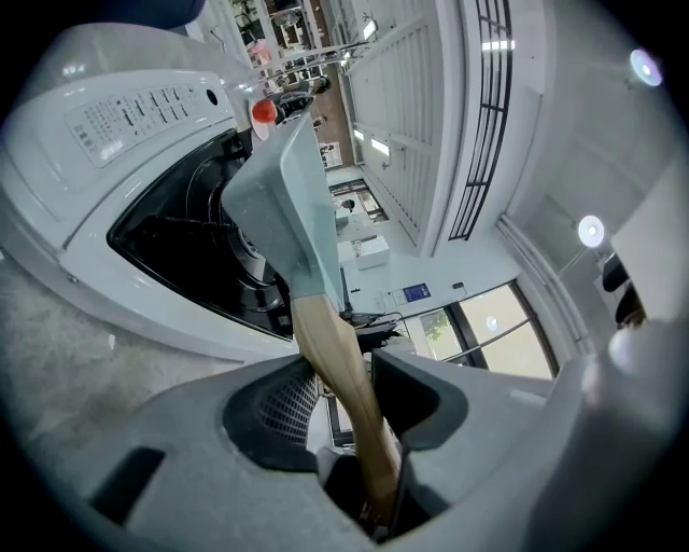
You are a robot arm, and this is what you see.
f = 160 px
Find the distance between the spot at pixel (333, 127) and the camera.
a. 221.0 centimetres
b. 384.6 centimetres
b.
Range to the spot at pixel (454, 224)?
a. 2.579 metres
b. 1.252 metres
a.
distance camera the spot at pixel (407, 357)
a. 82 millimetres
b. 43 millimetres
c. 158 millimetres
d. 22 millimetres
a.
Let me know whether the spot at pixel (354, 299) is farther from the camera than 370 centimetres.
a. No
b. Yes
a.
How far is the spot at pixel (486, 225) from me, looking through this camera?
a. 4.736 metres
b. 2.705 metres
b.
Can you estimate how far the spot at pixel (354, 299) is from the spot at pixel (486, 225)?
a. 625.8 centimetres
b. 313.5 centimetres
b.
